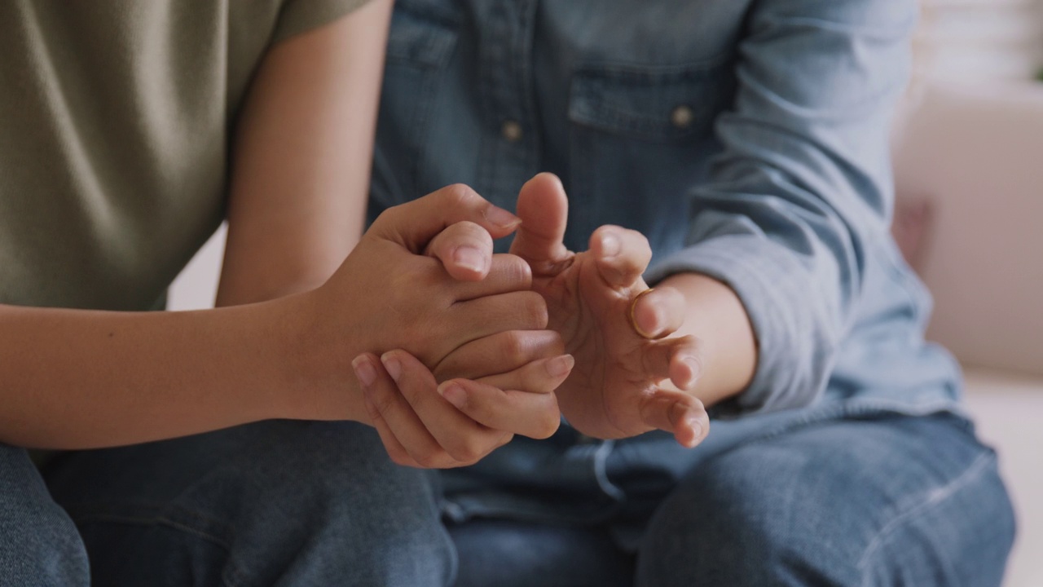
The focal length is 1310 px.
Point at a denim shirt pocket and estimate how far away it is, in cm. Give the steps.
Pixel: (644, 144)
Edges: (583, 238), (677, 67)
Span in the image = √((677 - 583)² + (238 - 67)²) = 195 px
True span ≈ 12.1 cm
Depth = focal length × true span / span in the image = 1310 × 12.1 / 195 = 81.3 cm
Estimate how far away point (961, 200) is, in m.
1.043
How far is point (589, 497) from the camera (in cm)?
81.1
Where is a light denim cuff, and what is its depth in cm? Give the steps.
Pixel: (769, 316)
Edges: (723, 237), (811, 402)
Span in the image = √((811 - 723)² + (402 - 237)²) = 187 px
True span ≈ 9.8 cm
Depth = focal length × true span / span in the image = 1310 × 9.8 / 187 = 68.7 cm
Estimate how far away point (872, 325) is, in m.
0.845
